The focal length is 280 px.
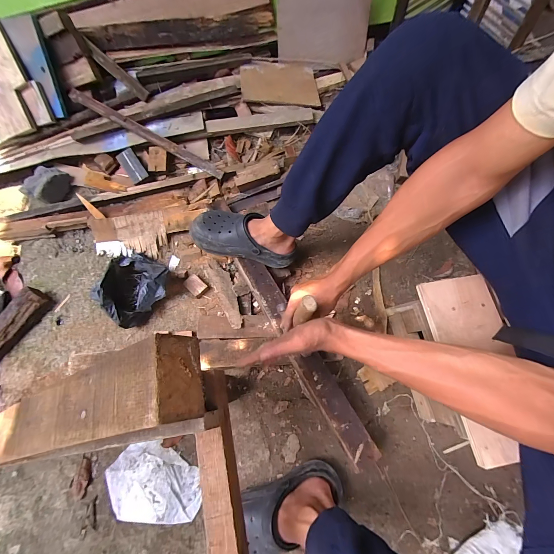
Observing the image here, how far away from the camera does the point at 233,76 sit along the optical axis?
36.39 inches

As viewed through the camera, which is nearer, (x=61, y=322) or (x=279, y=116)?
(x=61, y=322)

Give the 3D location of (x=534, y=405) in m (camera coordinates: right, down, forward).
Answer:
(0.245, 0.122, 0.262)

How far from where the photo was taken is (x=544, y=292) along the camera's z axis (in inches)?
13.47

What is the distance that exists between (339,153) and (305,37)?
0.877m

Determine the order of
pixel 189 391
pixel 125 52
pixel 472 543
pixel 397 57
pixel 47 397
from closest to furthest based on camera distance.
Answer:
pixel 189 391 → pixel 47 397 → pixel 397 57 → pixel 472 543 → pixel 125 52

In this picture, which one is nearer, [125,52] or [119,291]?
[119,291]

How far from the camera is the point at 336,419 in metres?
0.552

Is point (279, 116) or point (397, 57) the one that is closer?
point (397, 57)

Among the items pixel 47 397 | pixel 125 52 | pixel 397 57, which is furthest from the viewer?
pixel 125 52

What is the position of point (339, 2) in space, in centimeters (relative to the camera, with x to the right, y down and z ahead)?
(21.9, -96.8, 96.9)

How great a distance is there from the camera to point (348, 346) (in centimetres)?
38.2

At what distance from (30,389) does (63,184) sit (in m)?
0.572

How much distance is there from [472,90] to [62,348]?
3.098ft

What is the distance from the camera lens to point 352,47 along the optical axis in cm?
109.1

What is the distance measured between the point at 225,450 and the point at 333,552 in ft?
0.646

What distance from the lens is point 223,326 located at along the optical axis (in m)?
0.680

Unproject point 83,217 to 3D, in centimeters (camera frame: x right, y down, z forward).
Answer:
(-55.9, -17.1, 79.7)

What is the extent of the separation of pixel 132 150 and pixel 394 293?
88.5 centimetres

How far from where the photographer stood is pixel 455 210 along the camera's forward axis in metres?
0.337

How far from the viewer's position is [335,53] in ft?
3.565

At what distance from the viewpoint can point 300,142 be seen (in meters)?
0.927

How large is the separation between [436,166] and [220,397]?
425 mm
